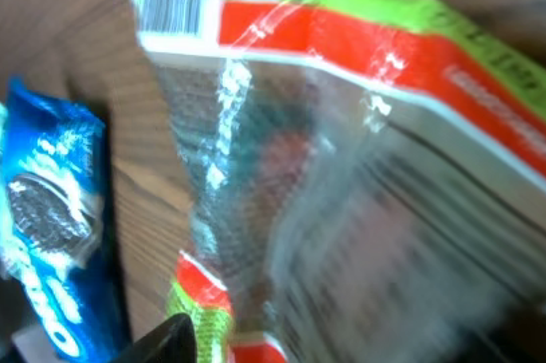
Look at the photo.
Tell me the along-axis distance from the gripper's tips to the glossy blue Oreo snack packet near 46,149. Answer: 11.7 cm
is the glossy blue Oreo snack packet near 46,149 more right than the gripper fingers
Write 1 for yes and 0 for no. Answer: 0
